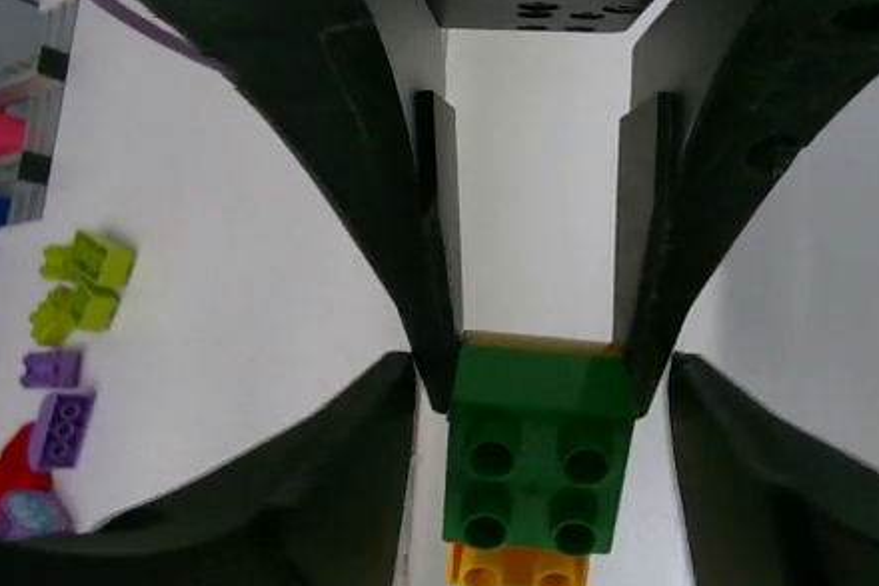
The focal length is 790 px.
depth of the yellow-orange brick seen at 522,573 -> 16.3 cm.
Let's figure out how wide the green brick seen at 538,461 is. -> 3.1 cm.
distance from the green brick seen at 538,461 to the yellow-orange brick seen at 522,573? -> 4.1 cm.
